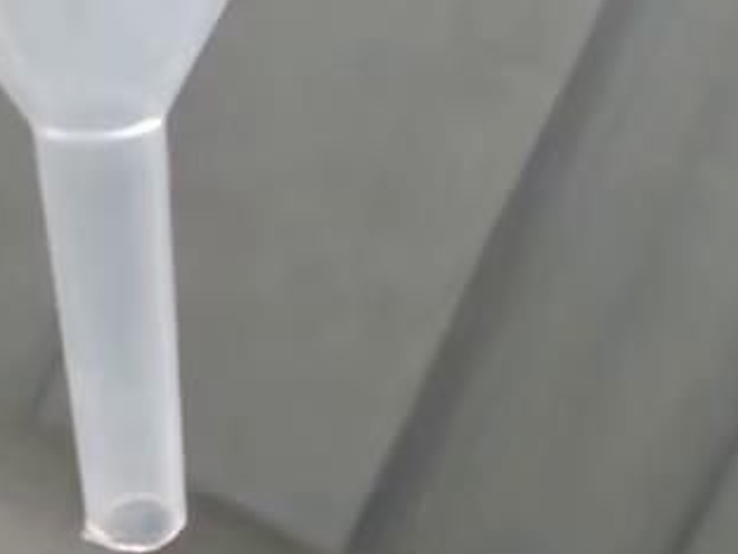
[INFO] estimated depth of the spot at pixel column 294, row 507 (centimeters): 97.9
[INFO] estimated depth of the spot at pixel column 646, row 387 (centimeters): 94.4
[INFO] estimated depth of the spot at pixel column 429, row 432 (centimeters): 96.1
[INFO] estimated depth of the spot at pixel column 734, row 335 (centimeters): 93.7
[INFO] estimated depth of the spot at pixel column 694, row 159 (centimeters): 90.6
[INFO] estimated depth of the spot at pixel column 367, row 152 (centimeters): 89.3
